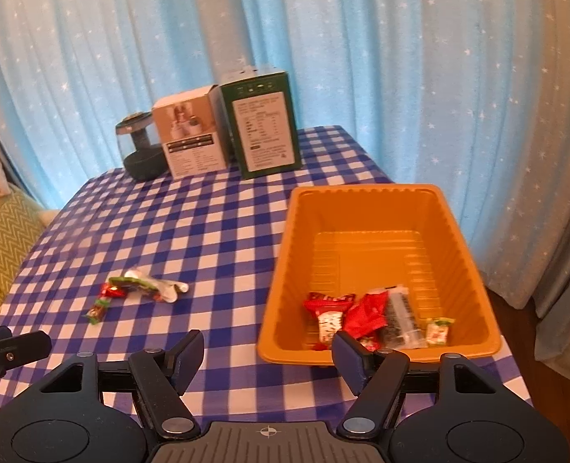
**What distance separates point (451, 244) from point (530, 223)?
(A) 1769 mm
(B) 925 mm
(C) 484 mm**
(B) 925 mm

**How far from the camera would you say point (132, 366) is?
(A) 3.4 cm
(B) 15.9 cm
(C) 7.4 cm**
(C) 7.4 cm

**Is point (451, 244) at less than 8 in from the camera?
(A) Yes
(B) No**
(B) No

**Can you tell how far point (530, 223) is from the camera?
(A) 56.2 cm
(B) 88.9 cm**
(B) 88.9 cm

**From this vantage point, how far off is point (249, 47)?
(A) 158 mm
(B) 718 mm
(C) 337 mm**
(B) 718 mm

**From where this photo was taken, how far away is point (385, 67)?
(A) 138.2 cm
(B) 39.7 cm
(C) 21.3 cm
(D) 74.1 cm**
(D) 74.1 cm

